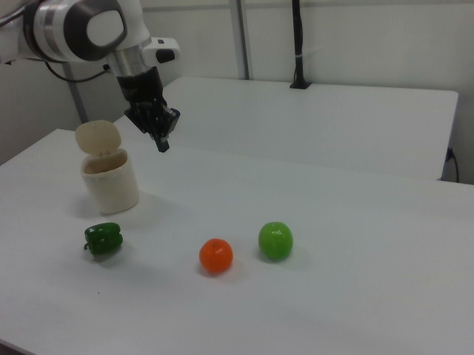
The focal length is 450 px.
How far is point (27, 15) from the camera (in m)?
0.707
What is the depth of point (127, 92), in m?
0.823
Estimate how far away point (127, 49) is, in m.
0.765
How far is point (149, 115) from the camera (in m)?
0.857
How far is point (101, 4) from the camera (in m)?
0.686
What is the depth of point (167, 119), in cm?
84.8
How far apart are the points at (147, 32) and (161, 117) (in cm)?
15.7
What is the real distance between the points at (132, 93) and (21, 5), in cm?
22.2
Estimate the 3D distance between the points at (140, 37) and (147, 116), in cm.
15.5
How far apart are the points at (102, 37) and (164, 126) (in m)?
0.222
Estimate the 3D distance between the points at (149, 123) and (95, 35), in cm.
23.7
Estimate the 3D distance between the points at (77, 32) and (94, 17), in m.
0.034
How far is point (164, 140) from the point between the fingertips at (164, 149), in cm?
3.0
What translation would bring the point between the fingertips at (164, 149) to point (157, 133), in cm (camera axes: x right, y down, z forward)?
-0.8, -3.0, -4.0
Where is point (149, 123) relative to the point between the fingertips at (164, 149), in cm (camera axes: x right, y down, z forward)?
-2.3, -4.9, -4.2
